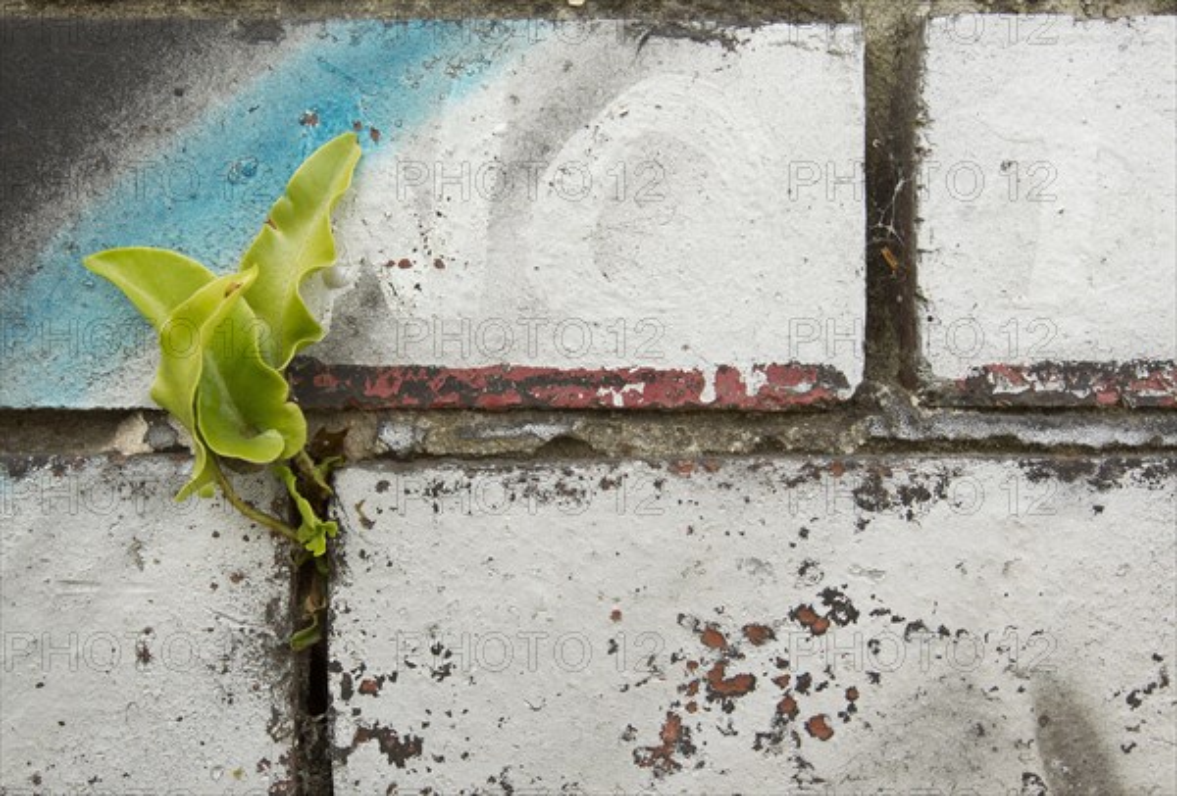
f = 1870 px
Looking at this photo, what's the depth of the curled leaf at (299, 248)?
313 mm.
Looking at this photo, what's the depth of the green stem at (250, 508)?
315 mm.
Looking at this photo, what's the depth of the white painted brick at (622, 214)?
322 mm.
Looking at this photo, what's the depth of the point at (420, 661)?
319 mm.
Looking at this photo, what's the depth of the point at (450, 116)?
322 mm.
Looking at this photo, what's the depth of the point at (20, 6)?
326 mm.
